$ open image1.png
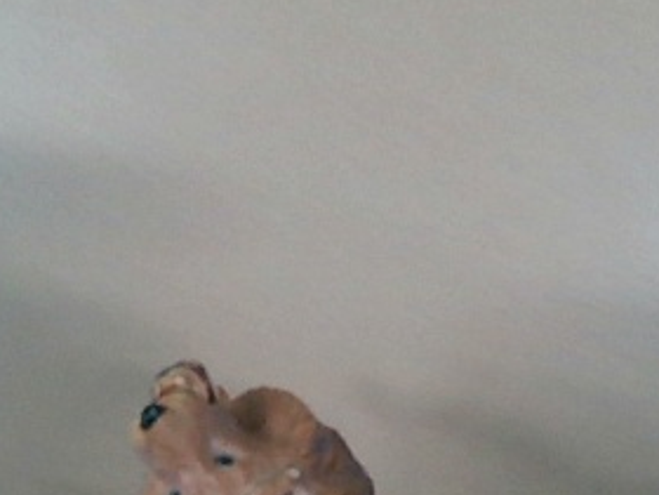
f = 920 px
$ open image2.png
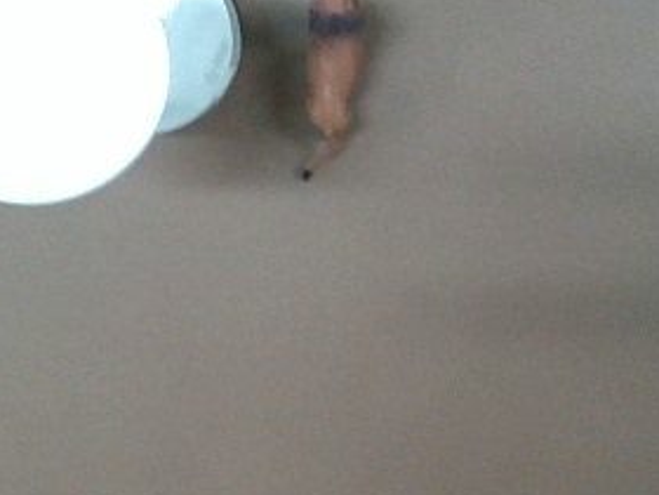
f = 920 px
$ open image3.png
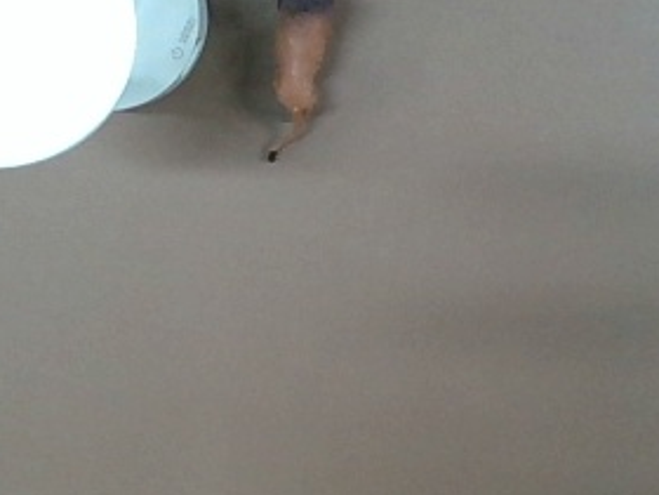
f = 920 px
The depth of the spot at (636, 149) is six hundred four millimetres.
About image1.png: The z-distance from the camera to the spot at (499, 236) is two hundred sixty millimetres.
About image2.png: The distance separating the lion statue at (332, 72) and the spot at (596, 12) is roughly one hundred eighty millimetres.
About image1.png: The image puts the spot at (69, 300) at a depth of two hundred sixty-eight millimetres.
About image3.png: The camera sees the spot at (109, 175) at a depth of six hundred eight millimetres.
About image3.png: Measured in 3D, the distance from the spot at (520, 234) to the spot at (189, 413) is two hundred sixty-one millimetres.
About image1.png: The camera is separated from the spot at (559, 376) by two hundred sixty-one millimetres.
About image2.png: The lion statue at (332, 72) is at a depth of five hundred forty-four millimetres.
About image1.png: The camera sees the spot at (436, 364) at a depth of two hundred sixty-three millimetres.
